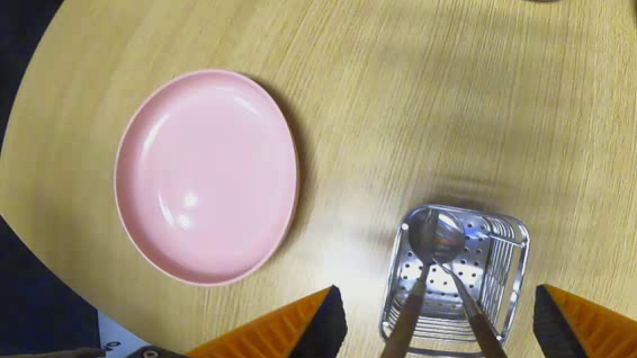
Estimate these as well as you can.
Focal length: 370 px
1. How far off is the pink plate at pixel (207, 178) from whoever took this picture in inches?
13.2 inches
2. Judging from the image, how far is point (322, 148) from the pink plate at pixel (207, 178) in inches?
4.5 inches
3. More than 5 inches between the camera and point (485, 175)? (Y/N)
Y
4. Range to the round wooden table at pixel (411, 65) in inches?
11.8 inches
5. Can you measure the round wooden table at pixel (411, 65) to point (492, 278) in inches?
8.5 inches
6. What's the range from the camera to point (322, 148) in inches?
12.4 inches
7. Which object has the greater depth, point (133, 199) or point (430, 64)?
point (133, 199)
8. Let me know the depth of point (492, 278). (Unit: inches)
9.9 inches
